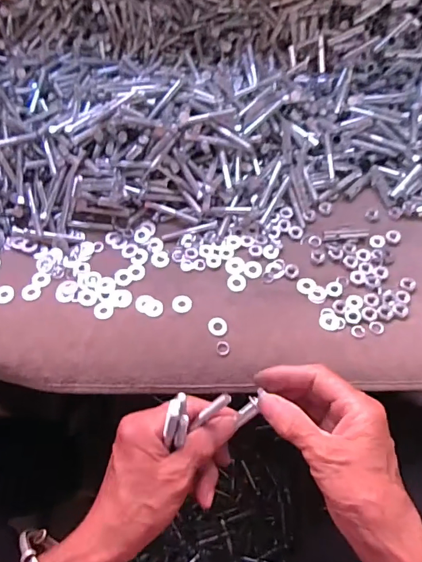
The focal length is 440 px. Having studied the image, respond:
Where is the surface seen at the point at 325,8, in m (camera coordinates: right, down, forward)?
(0.135, -0.322, 0.550)

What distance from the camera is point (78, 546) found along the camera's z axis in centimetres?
26.2

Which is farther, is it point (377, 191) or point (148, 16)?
point (148, 16)

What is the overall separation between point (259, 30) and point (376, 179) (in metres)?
0.26

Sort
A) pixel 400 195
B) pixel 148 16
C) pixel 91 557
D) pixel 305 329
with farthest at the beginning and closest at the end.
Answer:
pixel 148 16
pixel 400 195
pixel 305 329
pixel 91 557

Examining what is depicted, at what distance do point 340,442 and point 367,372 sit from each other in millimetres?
114

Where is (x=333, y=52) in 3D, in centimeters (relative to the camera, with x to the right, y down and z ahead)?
(13.8, -26.0, 52.6)

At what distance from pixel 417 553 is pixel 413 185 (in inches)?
13.01

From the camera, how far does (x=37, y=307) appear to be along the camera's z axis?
0.40 metres

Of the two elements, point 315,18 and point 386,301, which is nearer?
point 386,301

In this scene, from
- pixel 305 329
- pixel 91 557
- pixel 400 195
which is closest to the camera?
pixel 91 557

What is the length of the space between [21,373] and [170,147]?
254mm

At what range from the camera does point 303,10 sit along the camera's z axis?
560mm

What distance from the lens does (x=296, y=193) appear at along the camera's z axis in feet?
1.48

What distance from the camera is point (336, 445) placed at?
0.28 metres

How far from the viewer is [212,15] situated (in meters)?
0.56

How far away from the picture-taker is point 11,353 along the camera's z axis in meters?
0.38

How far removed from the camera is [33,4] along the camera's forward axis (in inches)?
21.29

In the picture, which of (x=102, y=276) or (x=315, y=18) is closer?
(x=102, y=276)

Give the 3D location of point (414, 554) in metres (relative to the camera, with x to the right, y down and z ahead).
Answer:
(0.116, 0.157, 0.252)

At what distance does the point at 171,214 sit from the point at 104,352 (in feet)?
0.51

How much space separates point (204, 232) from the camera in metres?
0.44

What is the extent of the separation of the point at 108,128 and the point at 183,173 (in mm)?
81
